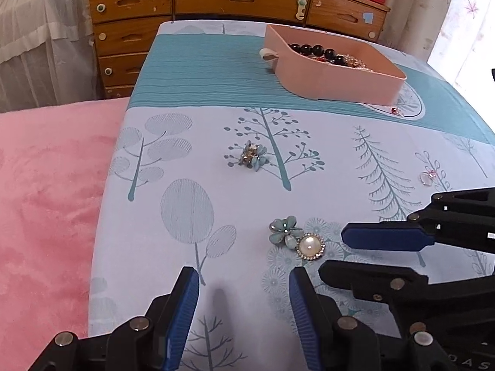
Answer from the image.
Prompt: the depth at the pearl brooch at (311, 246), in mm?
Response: 188mm

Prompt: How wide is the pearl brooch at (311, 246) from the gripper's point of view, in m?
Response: 0.020m

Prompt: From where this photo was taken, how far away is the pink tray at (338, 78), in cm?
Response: 29.4cm

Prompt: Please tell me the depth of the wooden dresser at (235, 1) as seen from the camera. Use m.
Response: 0.858m

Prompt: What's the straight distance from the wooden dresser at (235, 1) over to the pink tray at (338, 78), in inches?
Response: 35.2in

